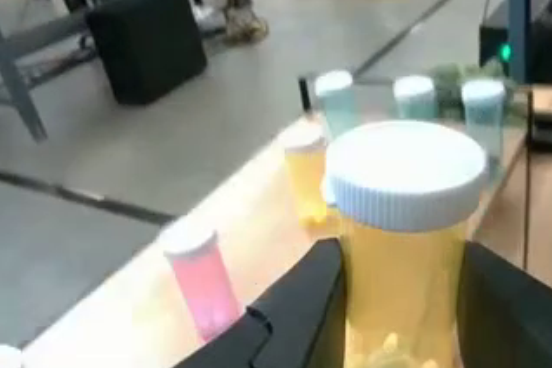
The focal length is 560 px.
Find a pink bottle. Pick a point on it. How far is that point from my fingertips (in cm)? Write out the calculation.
Where the fingertips would meet: pixel (410, 269), depth ≈ 11.0 cm
Pink bottle: pixel (190, 243), depth ≈ 25.7 cm
Ahead = object depth − fingertip depth = 25.7 − 11.0 = 14.7 cm
Right of the fingertips ≈ -8.7 cm
Down from the fingertips ≈ 1.4 cm
Distance = √(ahead² + right² + down²) = √(14.7² + (-8.7)² + 1.4²) = 17.1 cm
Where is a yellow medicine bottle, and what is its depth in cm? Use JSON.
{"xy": [407, 165], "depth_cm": 9.1}
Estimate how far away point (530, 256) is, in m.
0.523
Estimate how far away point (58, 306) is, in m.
1.852
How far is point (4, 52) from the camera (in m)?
2.904
